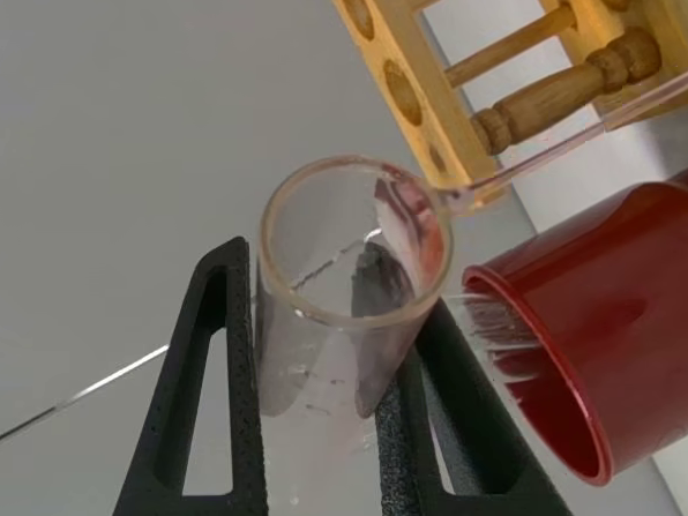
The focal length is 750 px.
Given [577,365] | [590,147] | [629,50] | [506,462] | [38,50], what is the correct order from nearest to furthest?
[506,462] → [577,365] → [629,50] → [590,147] → [38,50]

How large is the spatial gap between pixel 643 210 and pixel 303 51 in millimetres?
253

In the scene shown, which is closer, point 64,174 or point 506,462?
point 506,462

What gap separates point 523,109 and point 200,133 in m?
0.24

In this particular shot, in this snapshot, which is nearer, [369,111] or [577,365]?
[577,365]

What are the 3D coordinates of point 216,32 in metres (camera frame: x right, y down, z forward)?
(-0.075, -0.131, 0.434)

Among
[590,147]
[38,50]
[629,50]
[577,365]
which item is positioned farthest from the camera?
[38,50]

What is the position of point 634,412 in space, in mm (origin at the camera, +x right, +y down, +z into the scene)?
(84, 45, 227)

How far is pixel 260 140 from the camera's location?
439 mm

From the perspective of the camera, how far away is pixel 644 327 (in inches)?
8.93

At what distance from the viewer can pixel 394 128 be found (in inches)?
17.85

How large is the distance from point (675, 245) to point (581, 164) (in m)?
0.14

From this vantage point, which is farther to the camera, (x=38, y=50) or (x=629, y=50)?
(x=38, y=50)

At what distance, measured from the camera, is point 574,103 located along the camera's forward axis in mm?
242

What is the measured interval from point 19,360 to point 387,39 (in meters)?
0.31

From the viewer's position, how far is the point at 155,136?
428mm

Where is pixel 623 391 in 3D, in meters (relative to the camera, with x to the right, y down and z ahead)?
(0.080, 0.039, 0.225)

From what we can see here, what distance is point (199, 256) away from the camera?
433 mm

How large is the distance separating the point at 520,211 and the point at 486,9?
0.448ft

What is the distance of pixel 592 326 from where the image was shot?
0.23m

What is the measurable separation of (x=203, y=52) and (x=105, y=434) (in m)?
0.23

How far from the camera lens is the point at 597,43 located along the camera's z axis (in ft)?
0.89

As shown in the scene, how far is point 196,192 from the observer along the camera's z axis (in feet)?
1.42
